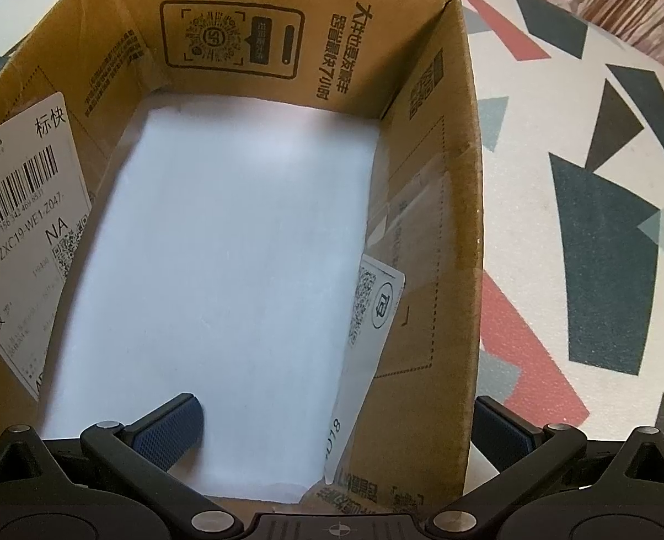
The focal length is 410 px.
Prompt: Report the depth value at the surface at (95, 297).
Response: 16.7 centimetres

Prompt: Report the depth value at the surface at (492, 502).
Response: 6.0 centimetres

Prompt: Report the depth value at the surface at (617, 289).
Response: 23.7 centimetres

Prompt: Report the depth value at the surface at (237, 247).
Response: 18.4 centimetres

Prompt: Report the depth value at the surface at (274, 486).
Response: 15.2 centimetres

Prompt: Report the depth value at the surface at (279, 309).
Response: 17.7 centimetres

